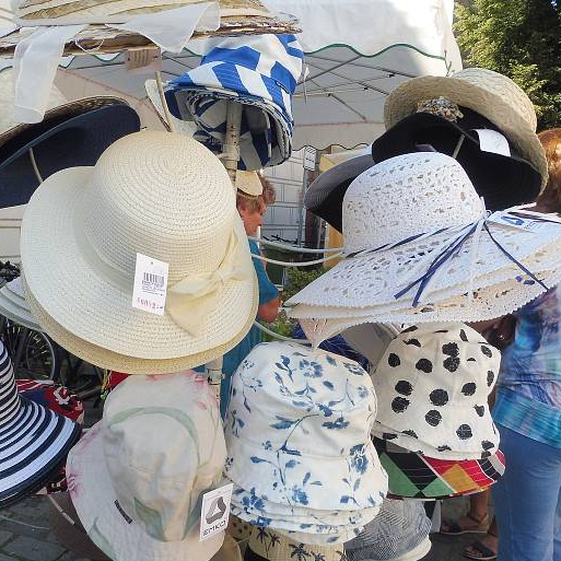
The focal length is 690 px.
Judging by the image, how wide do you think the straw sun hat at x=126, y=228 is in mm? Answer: 320 mm
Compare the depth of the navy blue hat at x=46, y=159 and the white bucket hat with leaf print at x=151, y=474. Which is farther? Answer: The navy blue hat
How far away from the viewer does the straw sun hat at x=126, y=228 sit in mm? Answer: 922 mm
